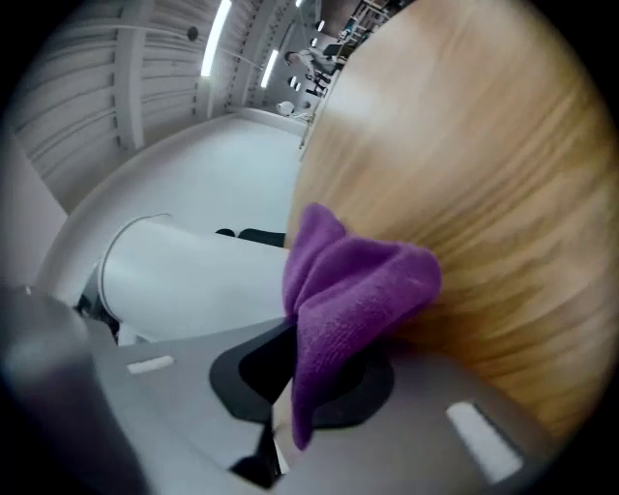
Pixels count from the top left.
point 373,322 depth value (m) = 0.064
camera depth of point 369,331 (m) = 0.064
measured depth of point 318,380 (m) = 0.063
point 373,322 to point 318,380 straight line (m) = 0.045
